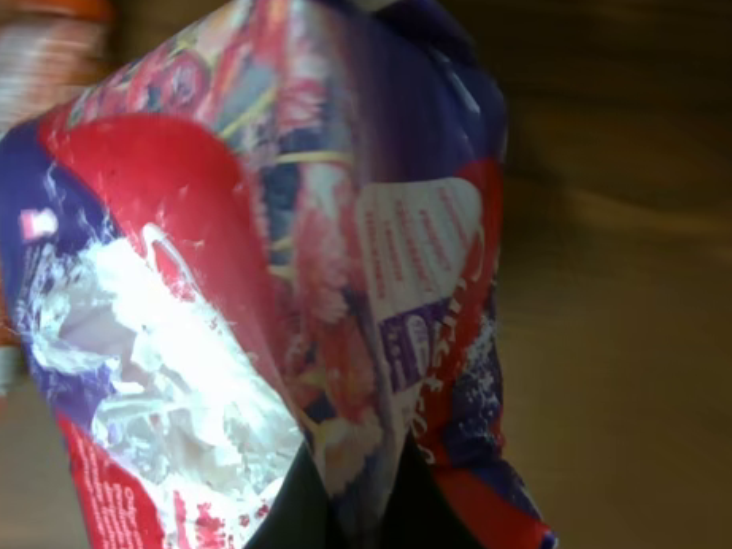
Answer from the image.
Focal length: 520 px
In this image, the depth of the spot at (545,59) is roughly 7.6 inches.
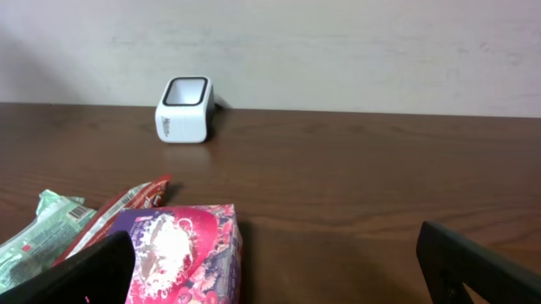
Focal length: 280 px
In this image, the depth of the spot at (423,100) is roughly 22.3 inches.
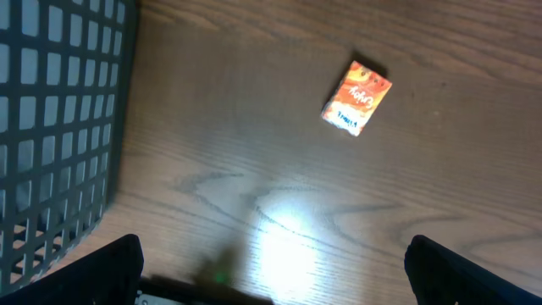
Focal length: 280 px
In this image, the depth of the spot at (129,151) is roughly 15.5 inches.
